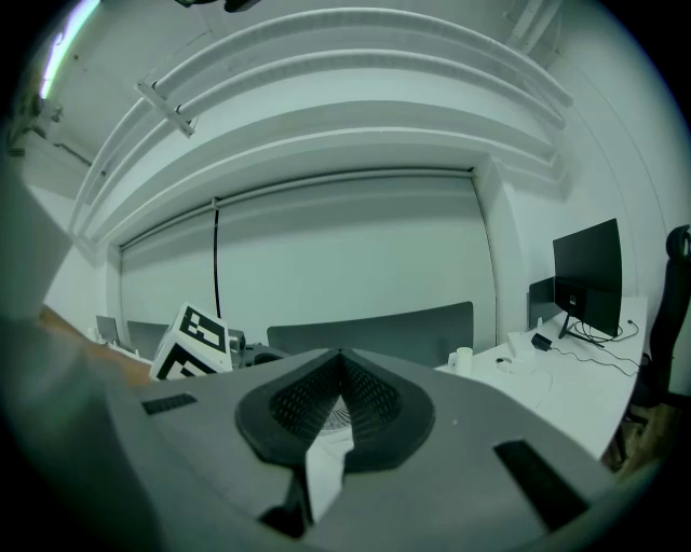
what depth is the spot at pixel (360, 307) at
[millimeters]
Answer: 818 millimeters
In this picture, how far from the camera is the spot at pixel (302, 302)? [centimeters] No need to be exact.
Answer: 83 centimeters
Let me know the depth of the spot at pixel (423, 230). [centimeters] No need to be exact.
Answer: 84 centimeters
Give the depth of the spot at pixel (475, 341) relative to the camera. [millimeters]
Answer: 776 millimeters
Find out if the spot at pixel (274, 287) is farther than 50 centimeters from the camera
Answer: Yep
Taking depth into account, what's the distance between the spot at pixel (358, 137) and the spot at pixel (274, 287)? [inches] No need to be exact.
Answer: 35 inches
